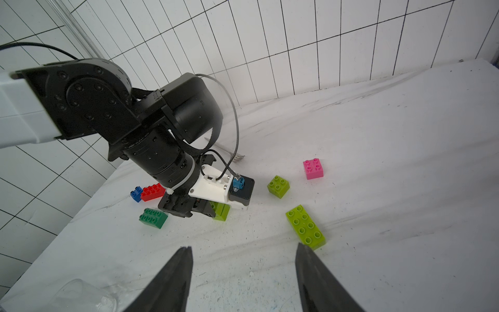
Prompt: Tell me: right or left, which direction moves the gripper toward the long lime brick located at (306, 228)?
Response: Right

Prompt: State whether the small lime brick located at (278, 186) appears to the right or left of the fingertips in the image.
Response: Right

